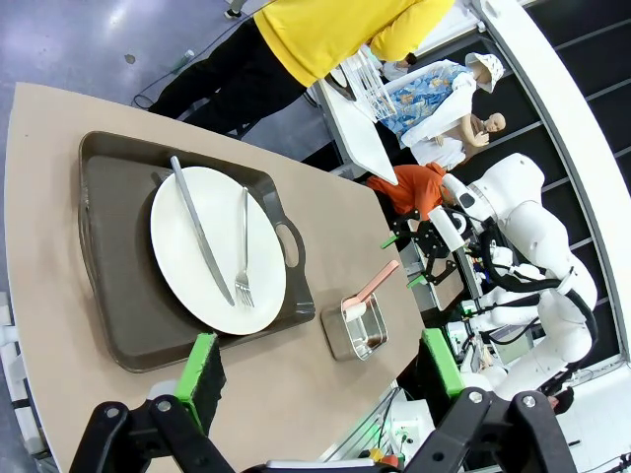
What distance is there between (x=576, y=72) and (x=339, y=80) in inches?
155.91

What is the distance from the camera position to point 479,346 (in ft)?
7.53

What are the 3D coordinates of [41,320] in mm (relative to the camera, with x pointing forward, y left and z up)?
(266, 261, -76)

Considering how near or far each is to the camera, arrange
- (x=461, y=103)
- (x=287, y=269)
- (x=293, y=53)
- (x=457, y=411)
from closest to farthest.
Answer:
(x=457, y=411), (x=287, y=269), (x=293, y=53), (x=461, y=103)

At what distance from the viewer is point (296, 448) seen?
0.48 meters

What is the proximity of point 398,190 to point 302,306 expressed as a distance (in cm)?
198.0

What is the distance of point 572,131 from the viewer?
348.8 cm

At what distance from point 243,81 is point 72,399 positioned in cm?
106.5

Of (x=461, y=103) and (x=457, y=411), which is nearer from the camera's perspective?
(x=457, y=411)

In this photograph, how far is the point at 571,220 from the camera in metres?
3.73

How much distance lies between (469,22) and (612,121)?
2334 millimetres

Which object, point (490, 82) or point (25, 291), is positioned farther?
point (490, 82)

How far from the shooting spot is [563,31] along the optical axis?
3263 millimetres

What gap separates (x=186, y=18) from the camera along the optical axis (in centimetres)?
211.6

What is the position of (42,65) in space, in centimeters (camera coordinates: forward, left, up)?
(108.6, 117.8, 76.4)

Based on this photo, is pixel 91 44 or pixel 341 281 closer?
pixel 341 281

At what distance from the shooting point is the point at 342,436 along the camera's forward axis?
59.1cm

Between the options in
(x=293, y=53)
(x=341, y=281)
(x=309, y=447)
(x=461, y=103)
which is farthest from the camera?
(x=461, y=103)

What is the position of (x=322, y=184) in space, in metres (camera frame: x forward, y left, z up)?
(0.935, -0.021, 0.150)

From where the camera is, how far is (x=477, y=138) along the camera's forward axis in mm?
2077

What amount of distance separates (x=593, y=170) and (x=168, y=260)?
475.3 centimetres

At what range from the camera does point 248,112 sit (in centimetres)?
115.7

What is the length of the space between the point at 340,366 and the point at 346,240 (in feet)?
1.15
